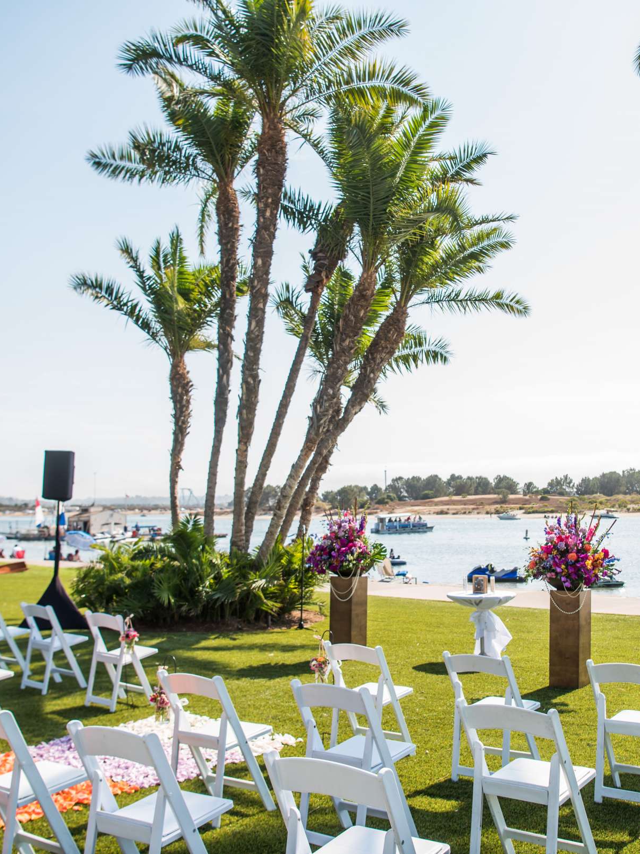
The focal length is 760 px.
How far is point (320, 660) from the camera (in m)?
5.395
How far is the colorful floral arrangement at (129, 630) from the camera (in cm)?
667.6
